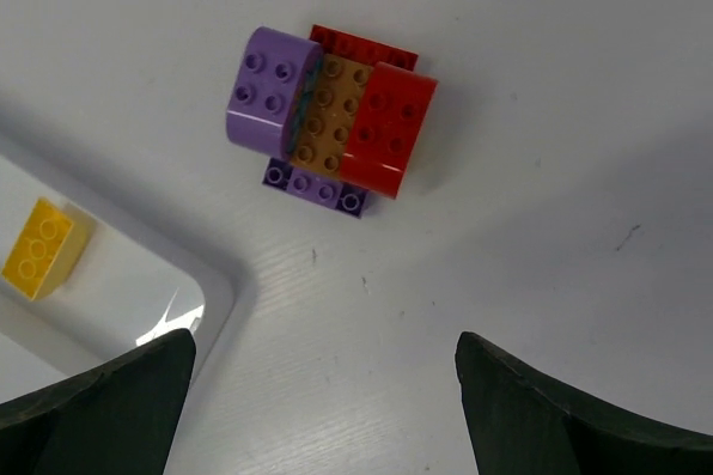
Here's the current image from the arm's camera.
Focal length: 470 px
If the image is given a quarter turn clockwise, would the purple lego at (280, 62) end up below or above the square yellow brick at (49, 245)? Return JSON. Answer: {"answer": "below"}
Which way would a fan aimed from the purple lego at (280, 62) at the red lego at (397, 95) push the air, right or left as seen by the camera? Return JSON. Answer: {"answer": "right"}
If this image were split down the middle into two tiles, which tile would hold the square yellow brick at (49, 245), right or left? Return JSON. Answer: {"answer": "left"}
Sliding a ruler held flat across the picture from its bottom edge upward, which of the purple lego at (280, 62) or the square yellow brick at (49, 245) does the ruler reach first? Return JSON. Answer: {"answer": "the square yellow brick"}
